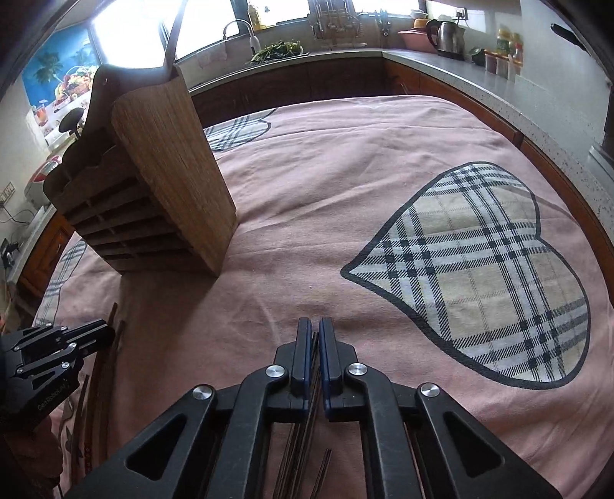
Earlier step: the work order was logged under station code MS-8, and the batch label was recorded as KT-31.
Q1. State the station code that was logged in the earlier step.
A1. The station code logged was MS-8.

Q2. Depth of the spot at pixel (x=473, y=340) from the viewer in mm?
A2. about 102 millimeters

Q3. The pink cloth seen at (x=345, y=192) vs the spot at pixel (x=198, y=379): how much deeper into the scene is the first in mm?
A3. about 72 millimeters

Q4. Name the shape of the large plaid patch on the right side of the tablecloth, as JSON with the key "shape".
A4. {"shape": "heart"}

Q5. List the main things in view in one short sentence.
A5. In view are two black grippers, thin dark sticks, a wooden block, a tablecloth with plaid patches, and a kitchen counter with a kettle and jars.

Q6. How far is the spot at pixel (x=132, y=174) from me, looking through this camera in mm?
A6. about 89 millimeters

Q7. Now find how far the spot at pixel (x=198, y=379) is from the pink cloth seen at (x=345, y=192). I need it in mm.
A7. about 178 millimeters

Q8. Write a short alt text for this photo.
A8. Robot grippers at a kitchen table

